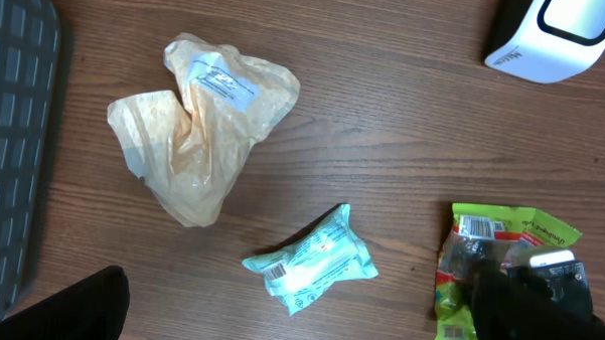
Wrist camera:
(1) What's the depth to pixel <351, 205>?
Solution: Somewhere near 38.1 cm.
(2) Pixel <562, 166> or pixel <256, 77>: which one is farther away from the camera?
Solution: The farther one is pixel <562, 166>.
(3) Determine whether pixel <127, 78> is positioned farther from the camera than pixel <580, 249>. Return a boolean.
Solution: False
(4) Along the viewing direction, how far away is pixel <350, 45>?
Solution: Around 36.9 cm.
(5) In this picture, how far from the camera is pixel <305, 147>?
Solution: I'd say 37.2 cm.
